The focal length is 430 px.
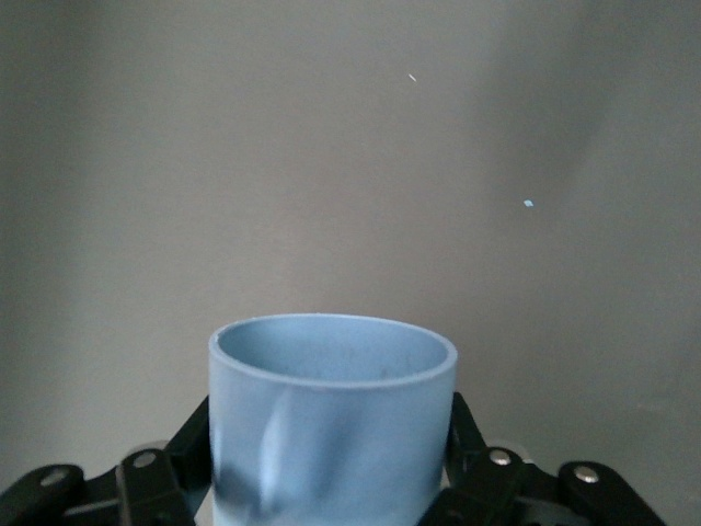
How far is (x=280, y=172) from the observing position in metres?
0.42

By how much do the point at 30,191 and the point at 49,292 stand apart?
11.9 cm

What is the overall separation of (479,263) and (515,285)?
4.4 centimetres

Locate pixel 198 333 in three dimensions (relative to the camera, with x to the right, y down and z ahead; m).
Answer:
(-0.179, 0.080, 0.490)

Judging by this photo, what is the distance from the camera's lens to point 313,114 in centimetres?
40.2

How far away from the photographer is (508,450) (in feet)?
0.36

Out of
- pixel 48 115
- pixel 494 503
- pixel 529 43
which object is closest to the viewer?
pixel 494 503

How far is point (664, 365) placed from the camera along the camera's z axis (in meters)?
0.44

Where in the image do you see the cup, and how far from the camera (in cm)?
(332,406), 10.3 cm

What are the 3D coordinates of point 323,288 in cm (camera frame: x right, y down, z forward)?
(-3.2, 2.6, 45.6)

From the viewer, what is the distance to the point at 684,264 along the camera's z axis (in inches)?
16.03

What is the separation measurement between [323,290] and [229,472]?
1.119ft

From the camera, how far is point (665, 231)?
40.0 cm

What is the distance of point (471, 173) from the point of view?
403 millimetres

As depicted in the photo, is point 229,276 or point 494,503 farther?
point 229,276

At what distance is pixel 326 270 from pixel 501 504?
36.7 cm

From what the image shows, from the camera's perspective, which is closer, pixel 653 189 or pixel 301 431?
pixel 301 431

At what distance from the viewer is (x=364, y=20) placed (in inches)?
14.64
